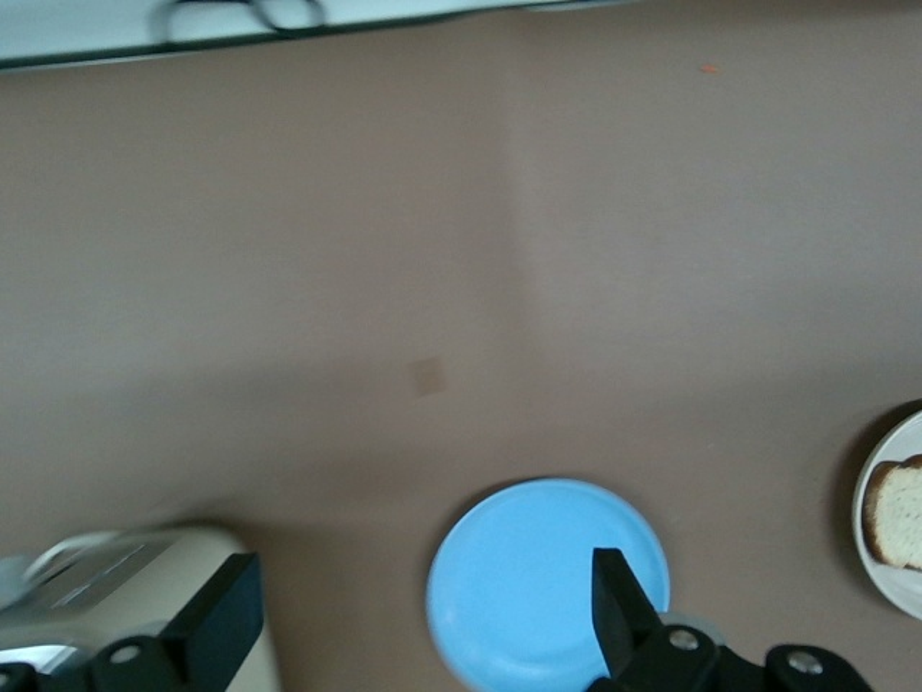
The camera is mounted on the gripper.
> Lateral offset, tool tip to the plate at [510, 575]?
48 millimeters to the right
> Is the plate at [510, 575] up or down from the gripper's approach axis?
Down
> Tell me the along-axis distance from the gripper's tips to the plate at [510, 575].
Approx. 301 millimeters
